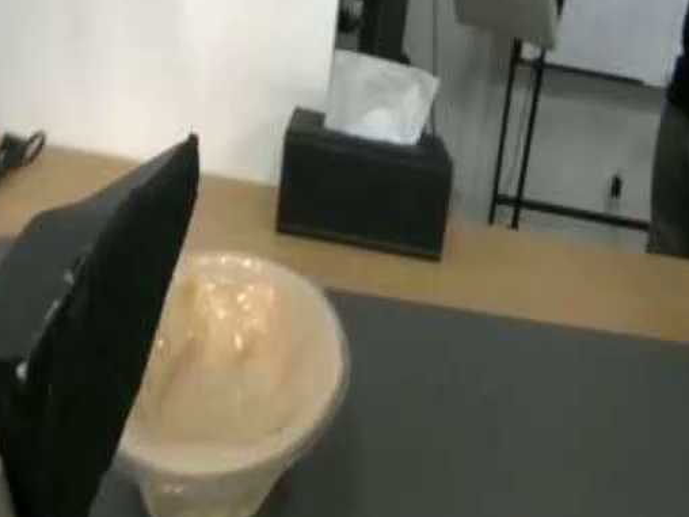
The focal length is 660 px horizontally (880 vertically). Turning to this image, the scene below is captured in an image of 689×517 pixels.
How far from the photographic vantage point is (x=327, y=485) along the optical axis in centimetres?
44.4

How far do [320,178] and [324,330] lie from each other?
0.325 meters

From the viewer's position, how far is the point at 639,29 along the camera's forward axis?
2.753m

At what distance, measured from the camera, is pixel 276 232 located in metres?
0.784

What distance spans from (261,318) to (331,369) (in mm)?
98

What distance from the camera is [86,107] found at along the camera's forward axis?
0.900 meters

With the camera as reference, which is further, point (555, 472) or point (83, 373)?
point (555, 472)

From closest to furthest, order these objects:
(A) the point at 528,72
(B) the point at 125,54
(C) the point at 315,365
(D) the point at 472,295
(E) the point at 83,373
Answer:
(E) the point at 83,373 → (C) the point at 315,365 → (D) the point at 472,295 → (B) the point at 125,54 → (A) the point at 528,72

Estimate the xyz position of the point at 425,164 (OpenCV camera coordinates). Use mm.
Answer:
(94, -82, 752)

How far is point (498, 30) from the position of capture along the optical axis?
2.059 m

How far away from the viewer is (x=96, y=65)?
0.886 m

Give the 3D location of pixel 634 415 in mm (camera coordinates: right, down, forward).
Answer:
(249, 101, 555)

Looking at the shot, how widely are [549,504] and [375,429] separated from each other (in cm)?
12.9

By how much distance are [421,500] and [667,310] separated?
465 mm

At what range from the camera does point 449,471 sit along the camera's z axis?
0.469m

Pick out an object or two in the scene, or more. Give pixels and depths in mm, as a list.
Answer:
- bowl (231, 388): 456 mm

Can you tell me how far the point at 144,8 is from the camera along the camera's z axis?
86.7cm

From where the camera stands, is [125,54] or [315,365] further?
[125,54]
